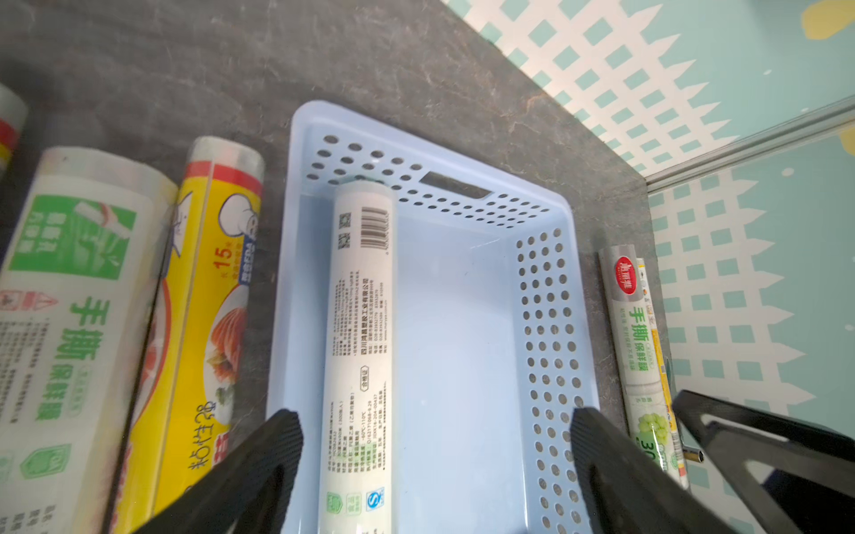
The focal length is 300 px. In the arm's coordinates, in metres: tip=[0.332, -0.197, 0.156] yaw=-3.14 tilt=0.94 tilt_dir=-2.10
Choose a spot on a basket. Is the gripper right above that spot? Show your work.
Basket: at (494, 364)
Where the gripper would land: (331, 397)
Offset right in the image: about 0.175 m
Offset up in the image: about 0.016 m
Image right, in the arm's axes = (cos(yaw), sin(yaw)) = (cos(-3.14), sin(-3.14)) = (-1.000, -0.002)
Image up, in the arm's axes = (-sin(yaw), cos(yaw)) = (0.002, -1.000)
Move = offset right * image right + offset up * image up = 0.175 * (-1.000, -0.002) + 0.016 * (0.002, -1.000) = (-0.175, -0.016) m
Target = tip + move = (0.332, -0.197) + (-0.175, -0.016) = (0.157, -0.213) m
Length of the move = sqrt((-0.175)^2 + (-0.016)^2) = 0.176 m
Lined up (within 0.02 m)? 0.176 >= 0.02, so no
